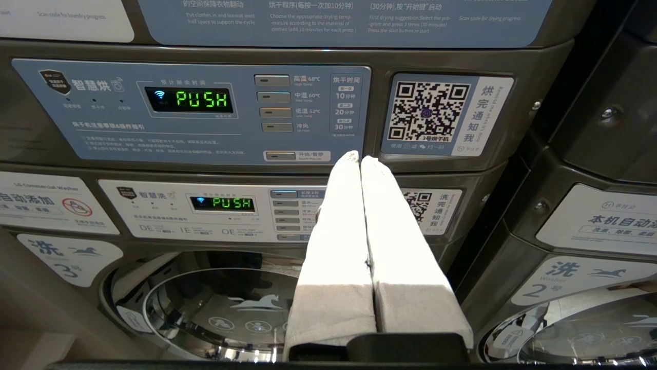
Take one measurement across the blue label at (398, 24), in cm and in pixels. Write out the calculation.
Real size ≈ 27.9 cm
Edge pixels: (147, 24), (541, 24)
Size in pixels = 541 - 147 = 394 px
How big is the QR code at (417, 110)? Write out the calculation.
Real size ≈ 6.1 cm
Edge pixels: (392, 109), (461, 114)
Size in pixels = √((461 - 392)² + (114 - 109)²) = 69 px
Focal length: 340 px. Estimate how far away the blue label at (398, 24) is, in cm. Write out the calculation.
Depth = focal length × real size / size in pixels = 340 × 27.9 / 394 = 24.1 cm
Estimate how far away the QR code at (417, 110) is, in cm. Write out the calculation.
Depth = focal length × real size / size in pixels = 340 × 6.1 / 69 = 30.1 cm
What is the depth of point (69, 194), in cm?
38.0
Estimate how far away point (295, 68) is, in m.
0.26
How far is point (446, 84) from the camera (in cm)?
27.4
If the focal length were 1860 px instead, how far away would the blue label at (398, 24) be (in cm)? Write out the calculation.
Depth = focal length × real size / size in pixels = 1860 × 27.9 / 394 = 131.7 cm
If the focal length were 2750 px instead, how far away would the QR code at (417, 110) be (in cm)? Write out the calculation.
Depth = focal length × real size / size in pixels = 2750 × 6.1 / 69 = 243.1 cm
